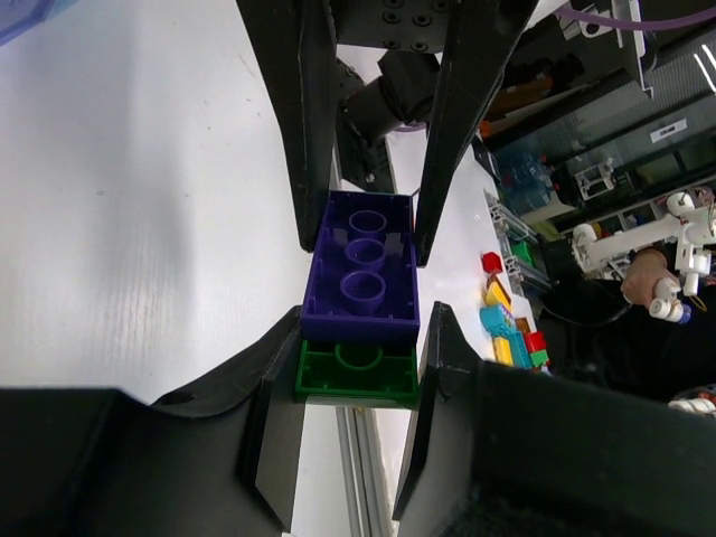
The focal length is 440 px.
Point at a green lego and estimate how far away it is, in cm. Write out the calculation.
Location: (339, 375)
Edges: (356, 405), (358, 345)
Size in pixels = sqrt((358 - 356)^2 + (405 - 345)^2) = 60 px
True size ≈ 1.7 cm
Distance = focal length * true size / size in pixels = 440 * 1.7 / 60 = 12.5 cm
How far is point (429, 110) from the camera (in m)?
0.48
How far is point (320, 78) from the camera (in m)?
0.13
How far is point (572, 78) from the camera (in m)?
4.03
